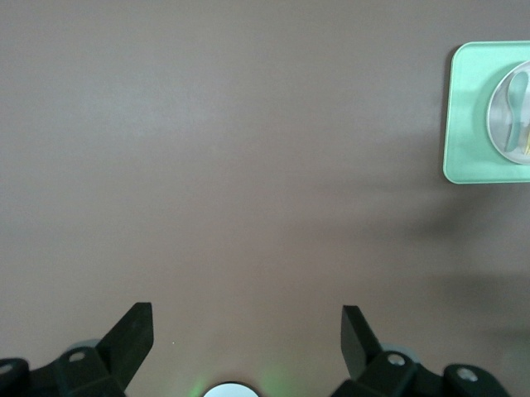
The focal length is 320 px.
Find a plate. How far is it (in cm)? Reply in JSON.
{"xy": [501, 116], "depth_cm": 60.1}
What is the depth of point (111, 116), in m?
0.61
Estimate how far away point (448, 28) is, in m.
0.59
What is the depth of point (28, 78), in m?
0.59
